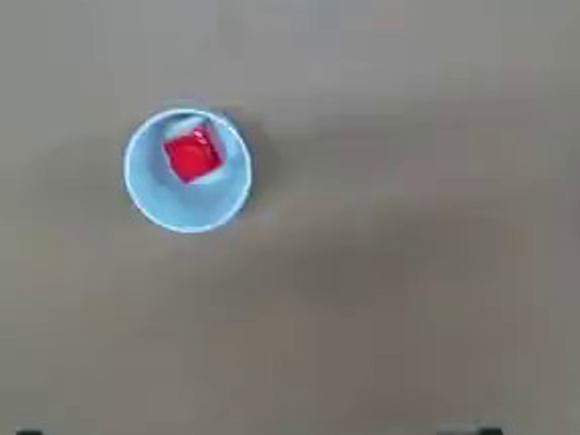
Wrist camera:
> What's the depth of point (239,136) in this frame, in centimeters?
~53.0 cm
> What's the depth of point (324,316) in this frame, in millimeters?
~593 mm
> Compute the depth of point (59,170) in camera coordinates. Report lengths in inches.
~22.1 in
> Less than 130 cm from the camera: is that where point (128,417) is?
Yes
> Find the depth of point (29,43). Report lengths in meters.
~0.536 m
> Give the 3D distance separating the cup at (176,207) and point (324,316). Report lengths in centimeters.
~15.1 cm
